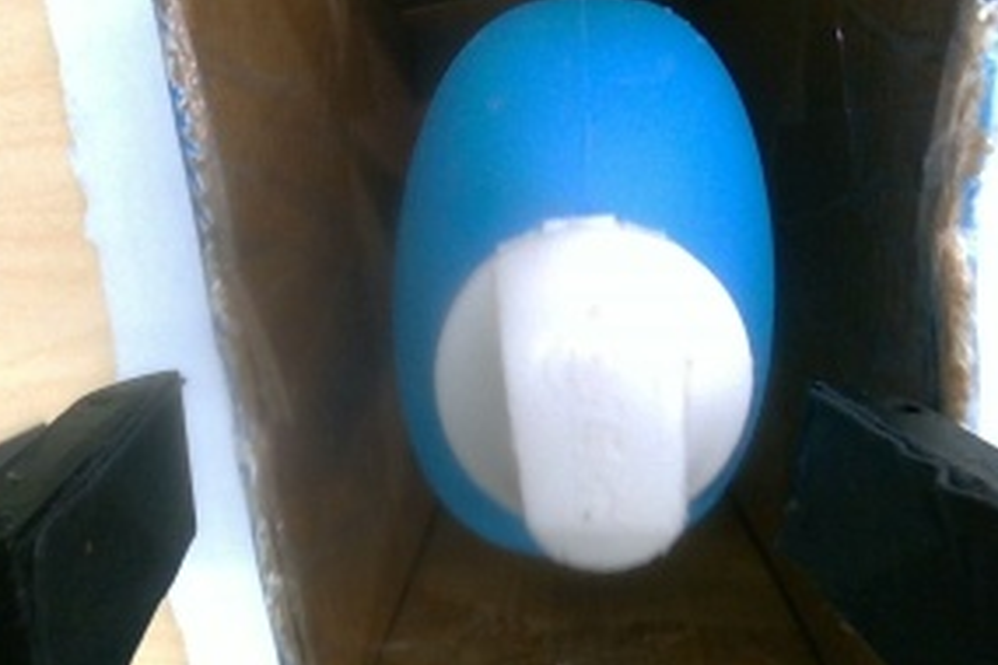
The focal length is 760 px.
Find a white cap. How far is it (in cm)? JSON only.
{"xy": [593, 351], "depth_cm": 7.0}
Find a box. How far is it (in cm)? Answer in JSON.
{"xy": [477, 663], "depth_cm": 15.5}
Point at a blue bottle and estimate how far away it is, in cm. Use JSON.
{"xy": [583, 257], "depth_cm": 7.4}
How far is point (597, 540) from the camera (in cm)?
7.3
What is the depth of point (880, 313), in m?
0.111
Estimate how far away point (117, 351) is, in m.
0.313
